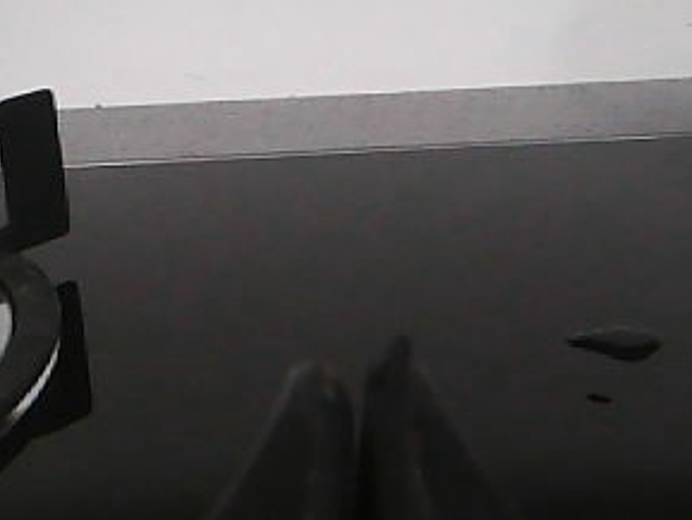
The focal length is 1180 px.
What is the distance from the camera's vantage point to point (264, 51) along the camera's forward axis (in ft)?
1.845

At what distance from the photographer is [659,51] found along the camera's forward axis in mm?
564

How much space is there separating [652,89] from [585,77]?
3.4cm

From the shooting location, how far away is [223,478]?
0.293m

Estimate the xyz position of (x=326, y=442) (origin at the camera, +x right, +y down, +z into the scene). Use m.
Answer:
(-0.002, 0.014, 0.096)

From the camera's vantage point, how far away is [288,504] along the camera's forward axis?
87 millimetres

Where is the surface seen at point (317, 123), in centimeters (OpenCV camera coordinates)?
(-1.3, -6.2, 53.2)

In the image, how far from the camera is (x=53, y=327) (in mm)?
351

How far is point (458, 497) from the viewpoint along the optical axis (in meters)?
0.089

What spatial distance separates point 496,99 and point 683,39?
0.321 feet

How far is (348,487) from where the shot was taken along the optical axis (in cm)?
9.6

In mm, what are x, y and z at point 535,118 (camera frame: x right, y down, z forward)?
(84, -63, 522)

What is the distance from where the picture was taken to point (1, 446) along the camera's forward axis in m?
0.311

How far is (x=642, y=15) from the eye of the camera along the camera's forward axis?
55.6cm
